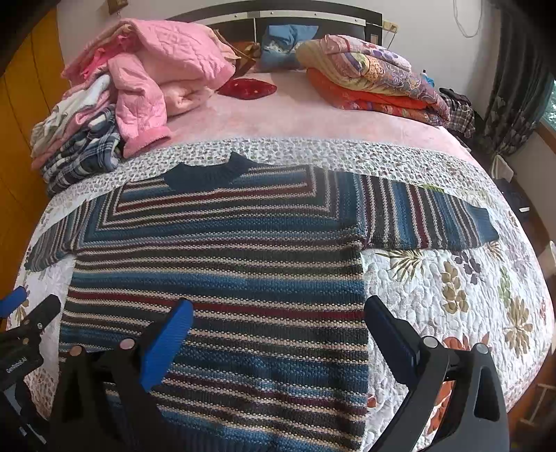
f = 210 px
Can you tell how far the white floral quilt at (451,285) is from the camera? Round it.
25cm
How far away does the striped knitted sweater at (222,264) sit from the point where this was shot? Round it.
29cm
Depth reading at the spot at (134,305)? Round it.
25cm
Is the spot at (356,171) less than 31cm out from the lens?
No
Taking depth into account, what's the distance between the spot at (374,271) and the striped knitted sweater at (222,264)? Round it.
22cm
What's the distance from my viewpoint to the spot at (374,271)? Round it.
28cm
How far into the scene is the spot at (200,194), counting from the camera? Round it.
37cm
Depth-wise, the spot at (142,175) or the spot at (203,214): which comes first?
The spot at (203,214)
